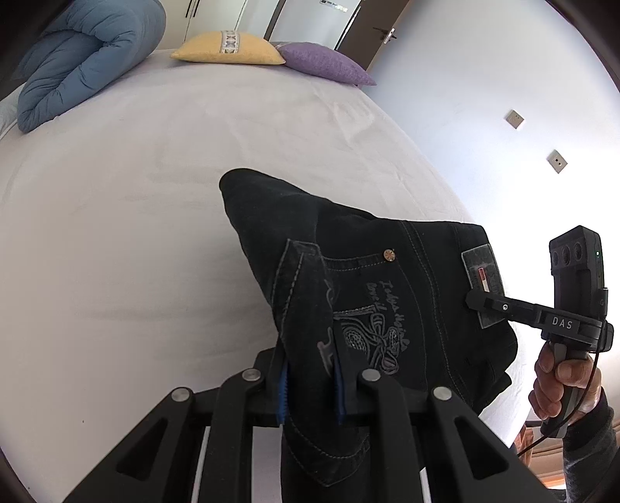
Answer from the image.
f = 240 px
Euclidean the purple pillow near x=326, y=64–the surface at x=228, y=311: 1.051 metres
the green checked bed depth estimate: not found
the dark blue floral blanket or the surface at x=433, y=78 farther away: not in frame
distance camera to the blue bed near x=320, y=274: not in frame
